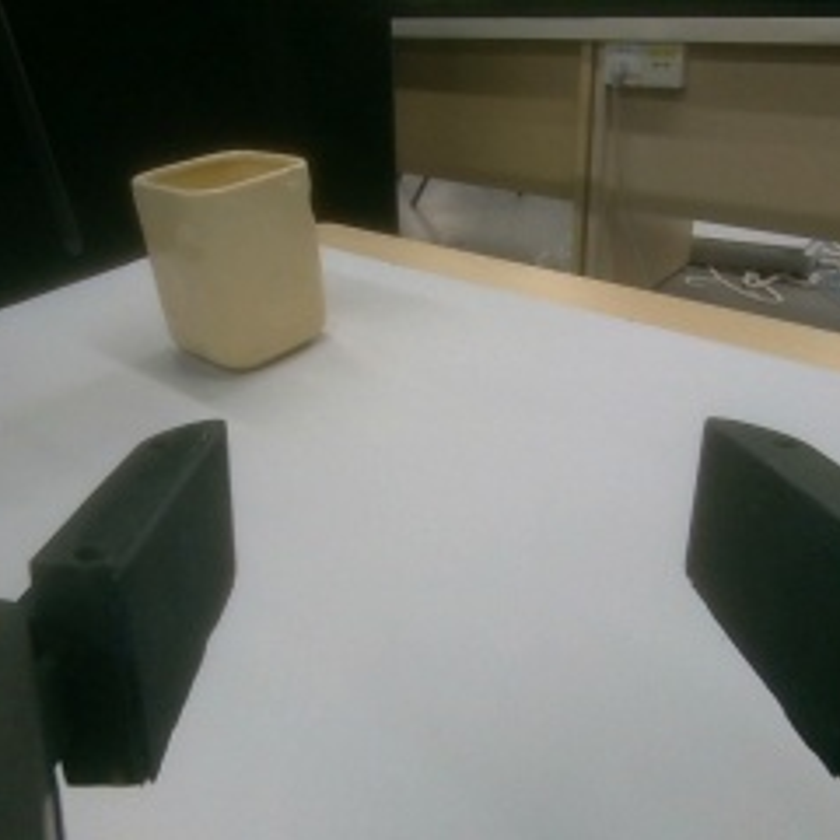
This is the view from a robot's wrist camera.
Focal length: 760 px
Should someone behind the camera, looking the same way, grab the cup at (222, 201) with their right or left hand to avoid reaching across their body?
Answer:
left
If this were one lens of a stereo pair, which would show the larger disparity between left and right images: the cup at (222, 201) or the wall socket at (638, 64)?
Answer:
the cup
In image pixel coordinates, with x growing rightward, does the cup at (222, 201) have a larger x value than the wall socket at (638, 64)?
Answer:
no
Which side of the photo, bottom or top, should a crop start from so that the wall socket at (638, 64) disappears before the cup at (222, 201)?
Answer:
top
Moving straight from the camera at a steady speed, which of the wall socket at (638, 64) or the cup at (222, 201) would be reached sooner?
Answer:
the cup
